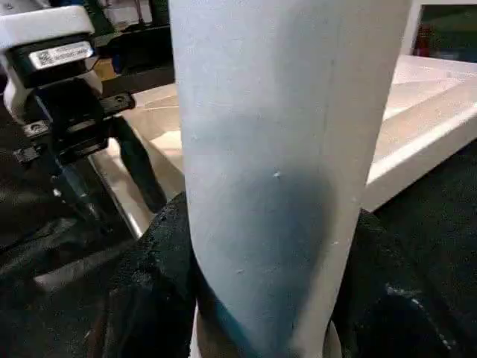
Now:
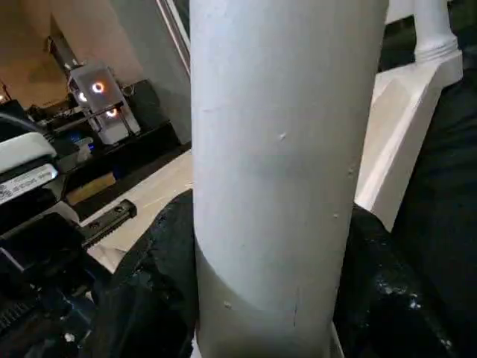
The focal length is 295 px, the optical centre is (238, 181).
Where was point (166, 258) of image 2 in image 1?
on the gripper
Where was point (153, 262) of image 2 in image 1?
on the gripper
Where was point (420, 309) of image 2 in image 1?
on the gripper
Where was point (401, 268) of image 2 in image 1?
on the gripper
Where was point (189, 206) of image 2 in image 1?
on the gripper
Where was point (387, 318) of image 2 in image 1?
on the gripper
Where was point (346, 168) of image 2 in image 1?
on the gripper
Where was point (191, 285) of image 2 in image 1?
on the gripper
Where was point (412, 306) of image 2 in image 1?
on the gripper
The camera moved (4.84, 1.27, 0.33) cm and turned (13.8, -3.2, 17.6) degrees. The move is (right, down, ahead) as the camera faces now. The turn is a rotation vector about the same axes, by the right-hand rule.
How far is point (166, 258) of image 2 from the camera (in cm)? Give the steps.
Match in image 1: it moves with the camera, so can't triangulate
Depth ~ 6.8 cm
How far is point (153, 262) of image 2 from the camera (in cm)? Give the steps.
Match in image 1: it moves with the camera, so can't triangulate
Depth ~ 6.6 cm
